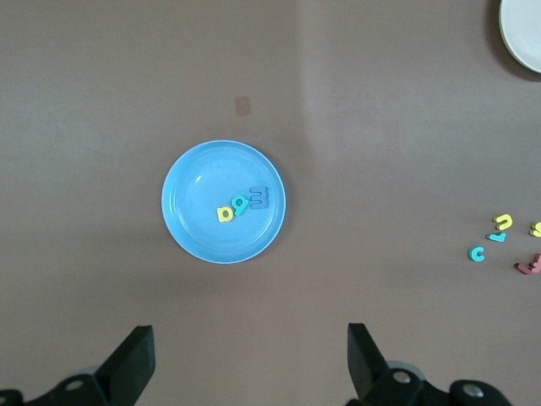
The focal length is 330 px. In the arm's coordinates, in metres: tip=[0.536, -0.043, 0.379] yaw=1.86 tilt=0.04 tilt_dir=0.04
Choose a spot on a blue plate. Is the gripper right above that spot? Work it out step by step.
Blue plate: pixel (221, 171)
Where the gripper would land: (269, 216)
Gap right in the picture ≈ -0.078 m
Gap up in the picture ≈ 0.075 m
Picture right, in the arm's axes = (cos(yaw), sin(yaw)) = (cos(1.86), sin(1.86)) = (-0.285, 0.958)
Picture up, in the arm's axes = (-sin(yaw), cos(yaw)) = (-0.958, -0.285)
Move = gap right × picture right + gap up × picture up = -0.078 × (-0.285, 0.958) + 0.075 × (-0.958, -0.285) = (-0.050, -0.096) m
Goal = tip + move = (0.536, -0.043) + (-0.050, -0.096) = (0.486, -0.139) m
Distance to move = √((-0.050)² + (-0.096)²) = 0.108 m
Lined up (within 0.02 m)? 0.108 ≥ 0.02, so no
